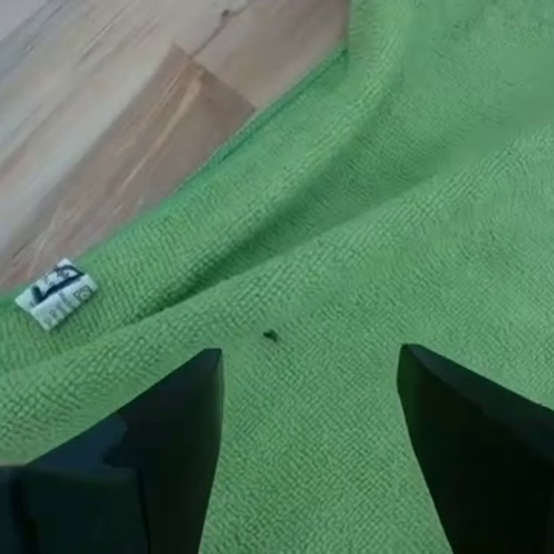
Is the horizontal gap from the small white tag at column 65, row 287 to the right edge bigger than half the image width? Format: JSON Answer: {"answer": "yes"}
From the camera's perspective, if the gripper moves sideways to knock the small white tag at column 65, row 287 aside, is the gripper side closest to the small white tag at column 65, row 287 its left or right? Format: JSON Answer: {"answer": "left"}
